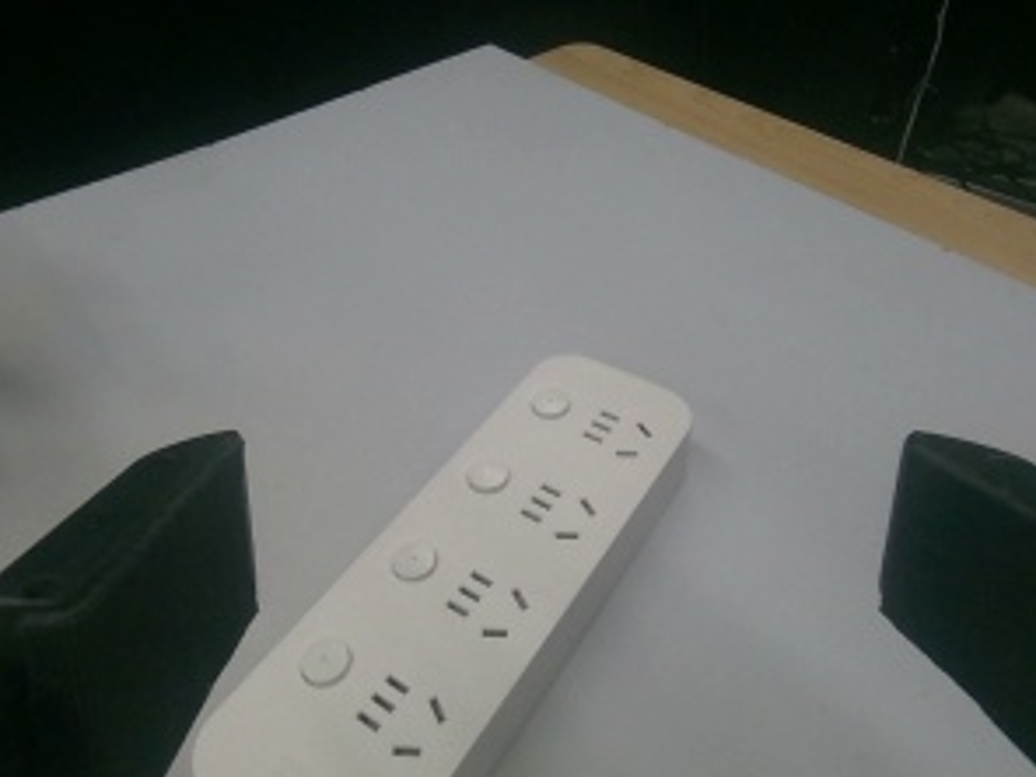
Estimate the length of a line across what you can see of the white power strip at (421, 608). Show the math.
True span ~ 7.2 cm
Endpoints: (362, 555), (530, 708)
Apparent span = sqrt((530 - 362)**2 + (708 - 555)**2) = 227 px
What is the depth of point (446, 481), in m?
0.272
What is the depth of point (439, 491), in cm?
26.8
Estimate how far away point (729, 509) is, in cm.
29.7
